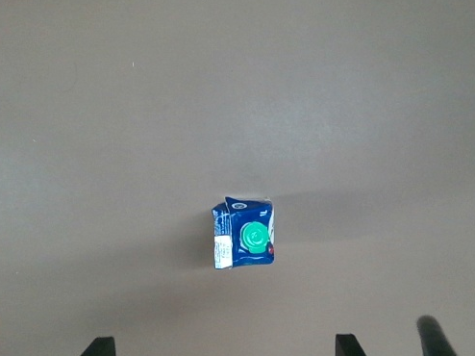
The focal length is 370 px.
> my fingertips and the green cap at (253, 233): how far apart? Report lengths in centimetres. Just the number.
26.1
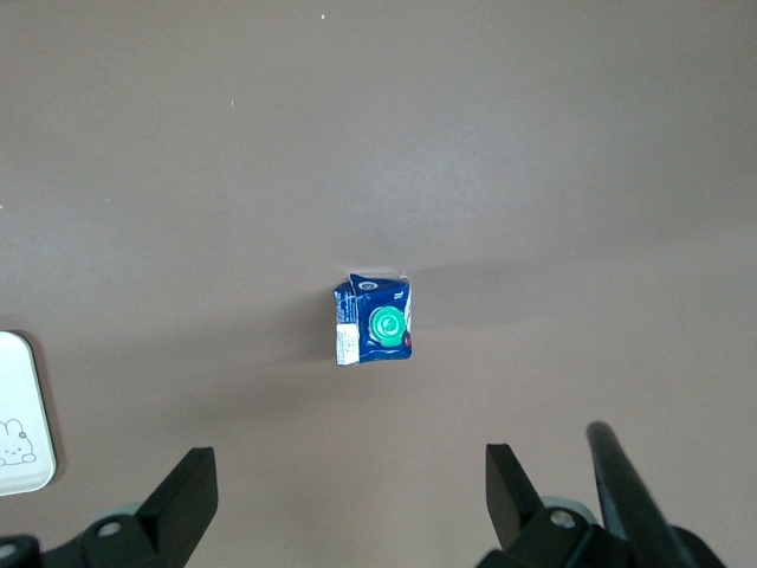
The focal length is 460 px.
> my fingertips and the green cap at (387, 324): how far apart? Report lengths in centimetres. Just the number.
24.8
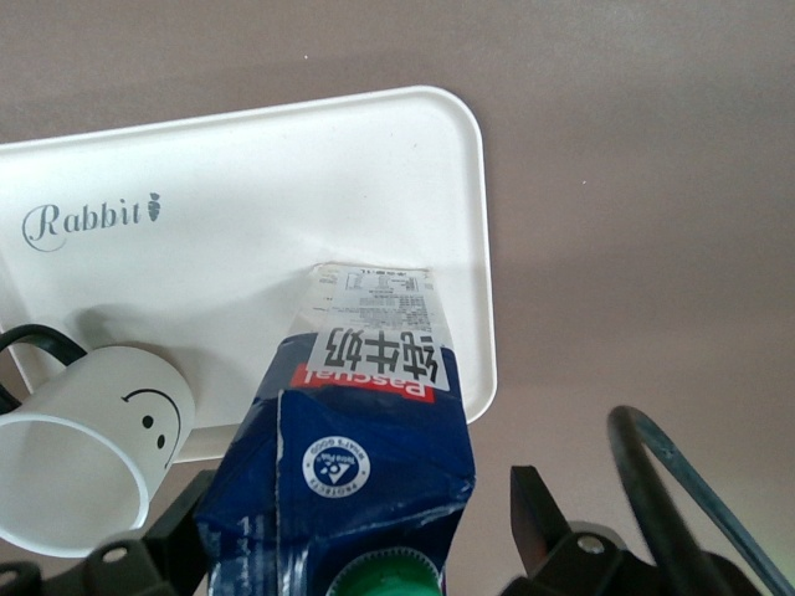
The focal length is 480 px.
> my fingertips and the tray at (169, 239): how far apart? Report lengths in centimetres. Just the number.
20.3
